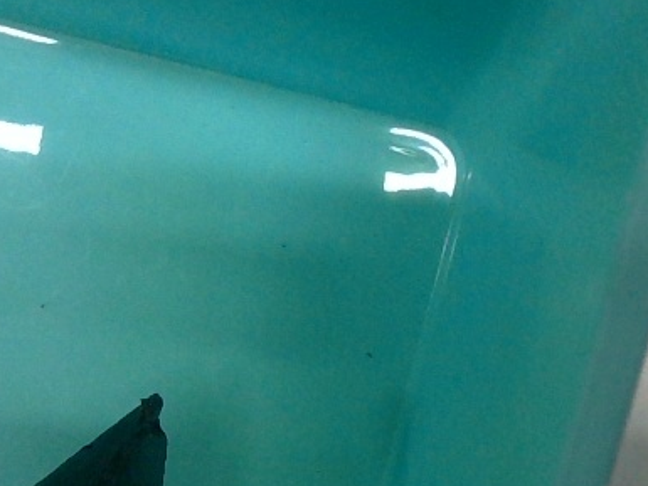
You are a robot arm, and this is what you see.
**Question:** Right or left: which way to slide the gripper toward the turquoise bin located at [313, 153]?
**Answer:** left

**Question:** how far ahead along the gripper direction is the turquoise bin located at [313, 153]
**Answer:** 0.061 meters

